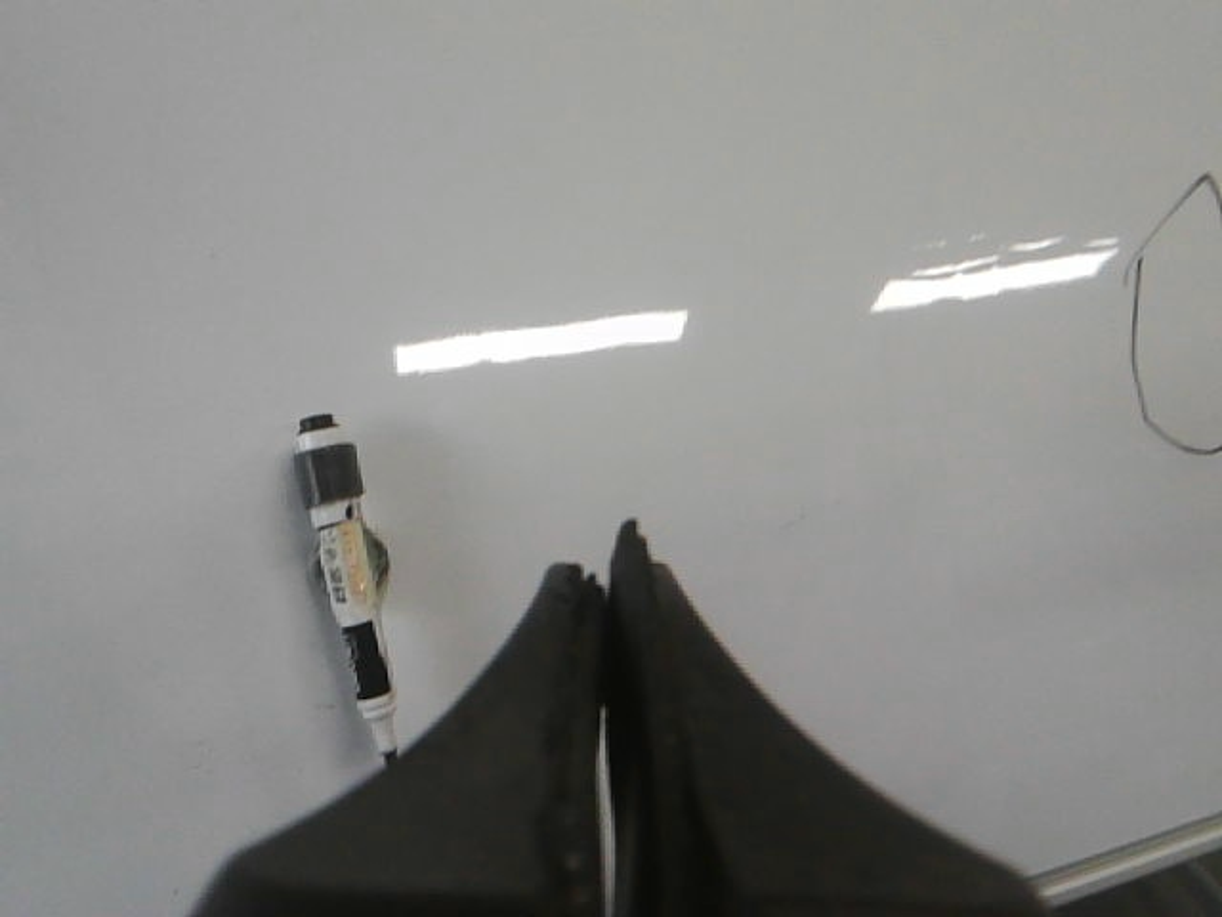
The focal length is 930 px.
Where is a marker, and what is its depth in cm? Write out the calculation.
Location: (354, 564)
Edges: (329, 594), (385, 580)
Apparent size = sqrt((385 - 329)^2 + (594 - 580)^2) = 58 px
Physical size: about 2.4 cm
Distance from the camera = focal length * physical size / apparent size = 930 * 2.4 / 58 = 38.5 cm
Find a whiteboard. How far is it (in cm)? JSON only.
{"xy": [888, 459], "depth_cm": 44.9}
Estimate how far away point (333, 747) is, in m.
0.380
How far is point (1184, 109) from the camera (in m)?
0.494
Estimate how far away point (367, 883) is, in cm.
5.3
